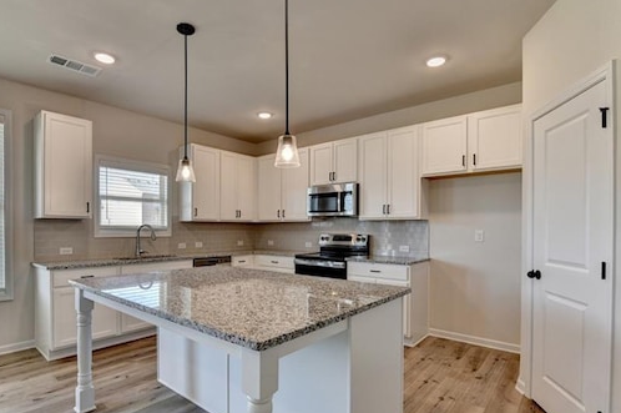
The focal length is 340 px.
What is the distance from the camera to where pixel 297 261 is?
14.0 feet

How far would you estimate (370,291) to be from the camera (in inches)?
77.8

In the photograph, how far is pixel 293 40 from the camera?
8.76 ft

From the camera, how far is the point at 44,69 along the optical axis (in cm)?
298

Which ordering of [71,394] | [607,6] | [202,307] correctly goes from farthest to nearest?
[71,394] → [607,6] → [202,307]

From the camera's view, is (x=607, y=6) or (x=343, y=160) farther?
(x=343, y=160)

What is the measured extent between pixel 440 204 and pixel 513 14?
2.01 metres

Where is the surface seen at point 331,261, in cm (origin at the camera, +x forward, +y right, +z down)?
(399, 23, 64)

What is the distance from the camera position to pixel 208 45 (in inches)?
106

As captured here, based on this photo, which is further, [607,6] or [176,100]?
[176,100]

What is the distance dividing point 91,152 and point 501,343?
475cm

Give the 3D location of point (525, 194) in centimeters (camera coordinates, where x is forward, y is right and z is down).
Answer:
(265, 157, -9)

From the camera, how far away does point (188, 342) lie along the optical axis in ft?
7.77

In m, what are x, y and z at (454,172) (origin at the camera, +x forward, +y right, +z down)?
(3.65, 1.46, -0.34)

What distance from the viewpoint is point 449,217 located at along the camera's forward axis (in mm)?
3941

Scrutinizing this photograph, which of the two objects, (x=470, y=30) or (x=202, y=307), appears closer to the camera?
(x=202, y=307)

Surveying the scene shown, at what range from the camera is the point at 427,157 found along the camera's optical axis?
149 inches

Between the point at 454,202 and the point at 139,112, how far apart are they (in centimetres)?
393

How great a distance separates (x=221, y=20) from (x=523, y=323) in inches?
121

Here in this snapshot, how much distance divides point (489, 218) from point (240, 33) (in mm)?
2988

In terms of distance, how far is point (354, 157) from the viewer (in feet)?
14.2

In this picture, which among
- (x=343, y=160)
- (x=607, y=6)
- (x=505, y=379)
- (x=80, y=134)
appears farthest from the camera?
(x=343, y=160)

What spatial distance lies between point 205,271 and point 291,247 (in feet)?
8.50
